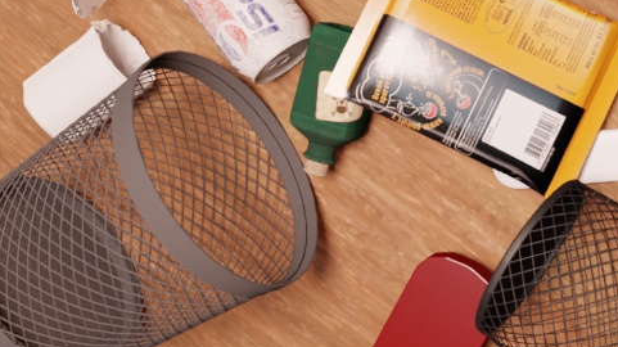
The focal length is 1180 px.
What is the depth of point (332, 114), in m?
1.000
